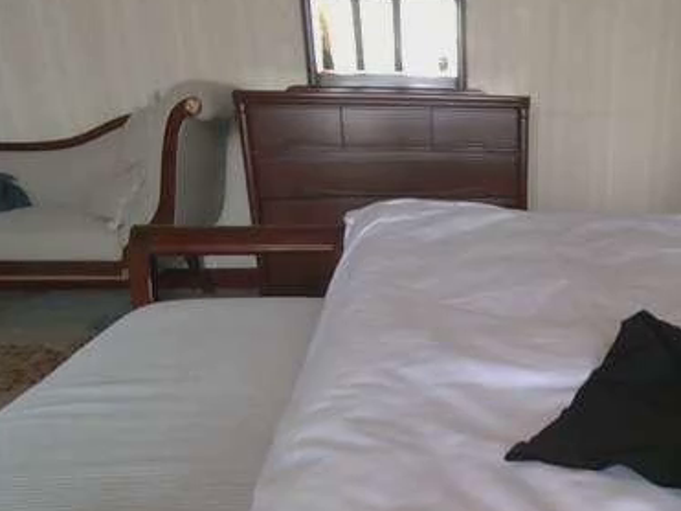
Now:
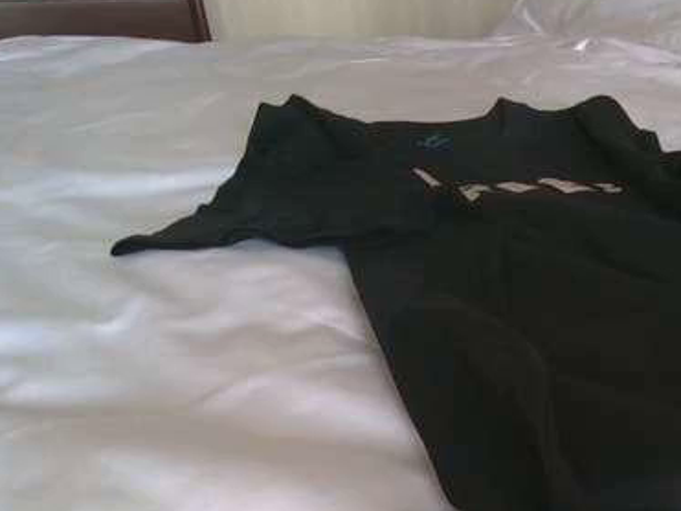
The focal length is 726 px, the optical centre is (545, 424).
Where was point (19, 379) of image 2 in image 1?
out of view
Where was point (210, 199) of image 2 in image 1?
[570, 403]
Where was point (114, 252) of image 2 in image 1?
[507, 458]
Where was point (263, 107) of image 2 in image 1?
[622, 323]
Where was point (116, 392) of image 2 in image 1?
out of view
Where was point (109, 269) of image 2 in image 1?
[505, 475]
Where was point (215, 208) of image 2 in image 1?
[577, 416]
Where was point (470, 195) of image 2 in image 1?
out of view
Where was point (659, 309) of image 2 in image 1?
out of view
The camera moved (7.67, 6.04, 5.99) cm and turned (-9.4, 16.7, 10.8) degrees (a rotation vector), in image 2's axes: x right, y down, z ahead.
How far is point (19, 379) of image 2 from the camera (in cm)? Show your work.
In image 1: out of view, so can't triangulate
Depth by eye ≈ 30.6 cm
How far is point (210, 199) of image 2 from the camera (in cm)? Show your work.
In image 1: (570, 403)
Lens distortion: small
With the camera's turn undone = (570, 403) rotated by (9.4, -16.7, -10.8) degrees = (337, 295)
Shift in x = 337 - 210 = 127 px
Pixels from centre = 337 - 545 = -208 px
Depth = (focal length · move right - pixels from centre · move ahead) / shift = (726 · 7.67 - (-208) · 5.99) / 127 = (5568.42 - (-1245.92)) / 127 = 6814.34 / 127 = 53.7 cm
